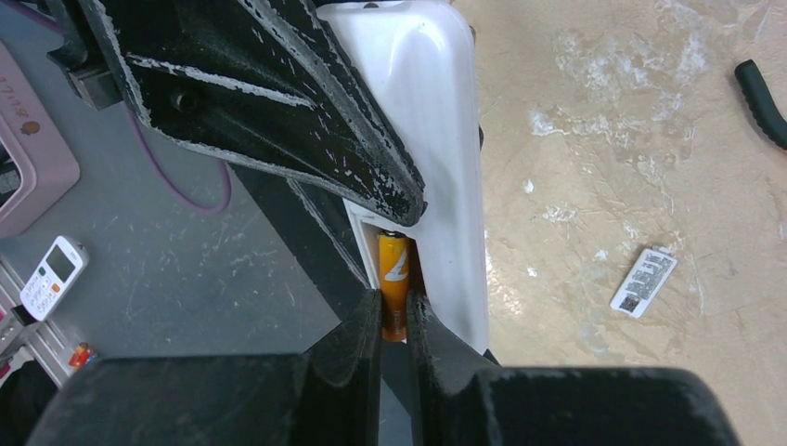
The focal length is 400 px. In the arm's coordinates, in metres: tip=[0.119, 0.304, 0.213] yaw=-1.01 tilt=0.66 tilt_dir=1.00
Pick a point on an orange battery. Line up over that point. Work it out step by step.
Orange battery: pixel (394, 243)
Spot straight below the gripper: (472, 209)
Error right in the image ~ 0.004 m
Error up in the image ~ 0.025 m (measured parallel to the ground, though from here the point appears below the landing spot)
Image right, in the arm's axes = (cos(yaw), sin(yaw)) = (cos(-1.01), sin(-1.01)) = (0.532, -0.847)
Image up, in the arm's axes = (-sin(yaw), cos(yaw)) = (0.847, 0.532)
Move = error right * image right + error up * image up = 0.004 * (0.532, -0.847) + 0.025 * (0.847, 0.532) = (0.023, 0.010) m
Target = tip + move = (0.119, 0.304) + (0.023, 0.010) = (0.142, 0.314) m
Distance to move = sqrt(0.023**2 + 0.010**2) = 0.025 m
Lined up before moving (within 0.02 m)? 0.025 >= 0.02, so no
